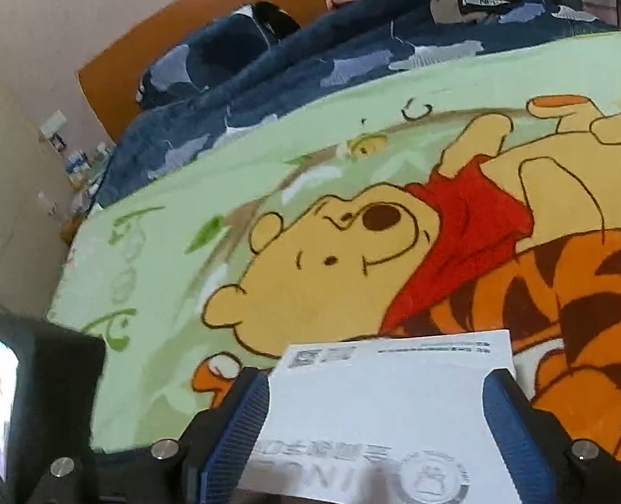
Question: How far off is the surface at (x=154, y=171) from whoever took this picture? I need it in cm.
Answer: 105.6 cm

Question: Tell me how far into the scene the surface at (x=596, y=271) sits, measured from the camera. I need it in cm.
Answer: 32.7 cm

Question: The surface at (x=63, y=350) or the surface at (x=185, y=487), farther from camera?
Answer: the surface at (x=63, y=350)

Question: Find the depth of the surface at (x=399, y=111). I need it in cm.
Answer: 68.0 cm

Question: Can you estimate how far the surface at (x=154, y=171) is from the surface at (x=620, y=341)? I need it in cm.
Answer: 114.3 cm

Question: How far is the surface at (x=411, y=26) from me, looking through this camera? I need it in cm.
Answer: 107.0 cm

